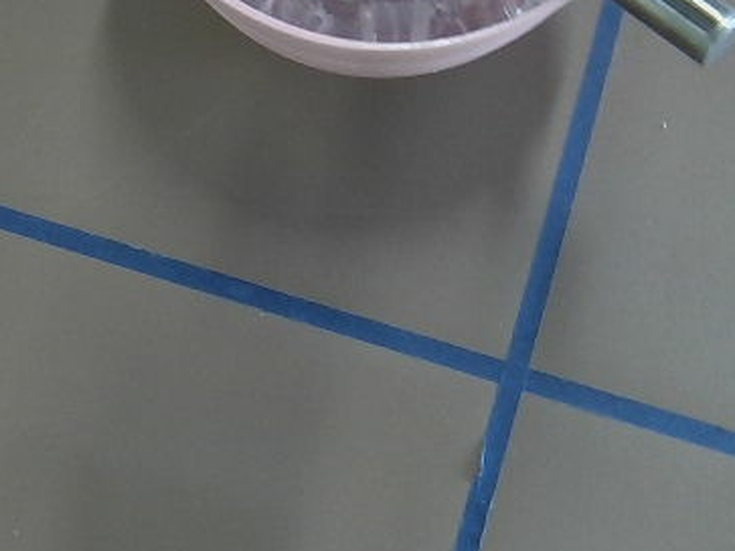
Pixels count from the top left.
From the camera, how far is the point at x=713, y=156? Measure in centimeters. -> Approx. 42.1 centimeters
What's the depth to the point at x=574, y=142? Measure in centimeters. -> Approx. 41.8 centimeters
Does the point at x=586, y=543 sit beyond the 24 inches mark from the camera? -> No
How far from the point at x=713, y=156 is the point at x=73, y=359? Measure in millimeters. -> Approx. 291 millimeters
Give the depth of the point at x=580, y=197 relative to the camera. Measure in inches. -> Approx. 16.3 inches
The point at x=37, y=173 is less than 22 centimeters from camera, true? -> No
